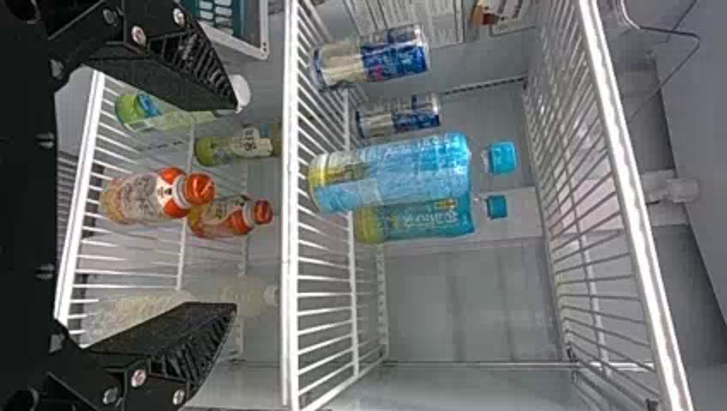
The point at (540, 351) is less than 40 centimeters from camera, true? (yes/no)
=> No
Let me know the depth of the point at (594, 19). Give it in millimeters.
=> Close to 312 millimeters.
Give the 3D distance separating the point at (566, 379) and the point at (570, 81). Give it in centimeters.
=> 35.1 centimeters or so.
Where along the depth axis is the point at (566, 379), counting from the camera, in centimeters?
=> It's roughly 45.1 centimeters from the lens.
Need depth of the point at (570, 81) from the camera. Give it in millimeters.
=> Close to 386 millimeters.
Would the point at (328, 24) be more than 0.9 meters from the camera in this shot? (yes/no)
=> No
